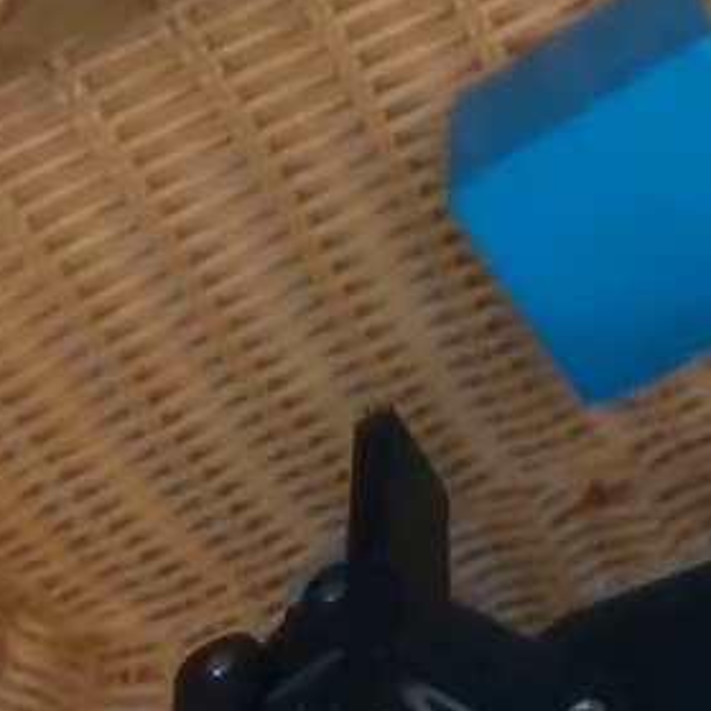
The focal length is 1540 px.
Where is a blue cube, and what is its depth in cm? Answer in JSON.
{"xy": [638, 187], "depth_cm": 25.2}
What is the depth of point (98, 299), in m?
0.327
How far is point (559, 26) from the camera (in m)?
0.294
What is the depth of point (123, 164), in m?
0.312
